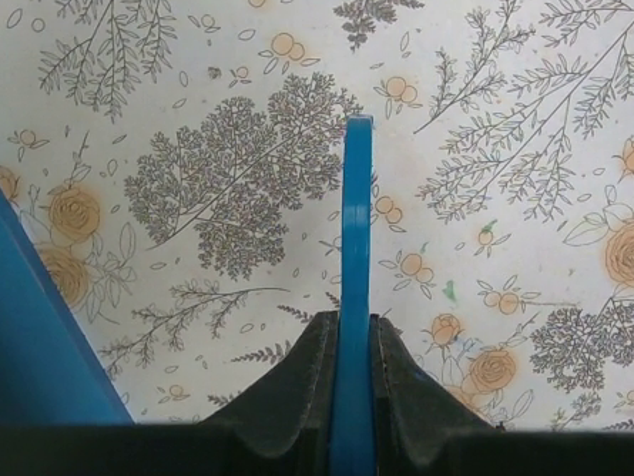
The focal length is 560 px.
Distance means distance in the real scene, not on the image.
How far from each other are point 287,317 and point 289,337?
0.012 metres

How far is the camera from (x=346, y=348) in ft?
0.395

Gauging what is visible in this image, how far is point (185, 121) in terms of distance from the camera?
0.962ft

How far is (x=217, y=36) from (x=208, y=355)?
0.566 ft

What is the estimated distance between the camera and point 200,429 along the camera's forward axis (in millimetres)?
36

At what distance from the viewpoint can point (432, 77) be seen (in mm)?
282

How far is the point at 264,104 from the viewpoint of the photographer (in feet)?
0.949

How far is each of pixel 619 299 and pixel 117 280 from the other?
28.3 cm

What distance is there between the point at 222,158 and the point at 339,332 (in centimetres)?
19.0

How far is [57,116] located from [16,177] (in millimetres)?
41

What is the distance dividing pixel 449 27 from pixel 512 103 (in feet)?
0.163

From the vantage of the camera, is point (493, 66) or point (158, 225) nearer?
point (493, 66)

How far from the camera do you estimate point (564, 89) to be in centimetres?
28.0

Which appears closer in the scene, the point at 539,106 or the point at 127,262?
the point at 539,106

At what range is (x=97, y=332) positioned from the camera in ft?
1.063

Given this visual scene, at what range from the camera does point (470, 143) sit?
289 mm

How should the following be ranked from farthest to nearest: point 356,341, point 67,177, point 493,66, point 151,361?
1. point 151,361
2. point 67,177
3. point 493,66
4. point 356,341

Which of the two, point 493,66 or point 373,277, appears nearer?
point 493,66

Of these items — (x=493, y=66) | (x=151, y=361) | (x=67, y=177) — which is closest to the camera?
(x=493, y=66)

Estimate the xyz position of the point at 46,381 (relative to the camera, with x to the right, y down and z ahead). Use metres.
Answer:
(-0.152, 0.081, 0.322)

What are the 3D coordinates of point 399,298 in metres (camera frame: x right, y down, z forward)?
(0.047, 0.034, 0.311)

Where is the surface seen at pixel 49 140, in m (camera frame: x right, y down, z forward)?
(-0.137, -0.050, 0.299)

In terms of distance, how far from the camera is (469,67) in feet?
0.919
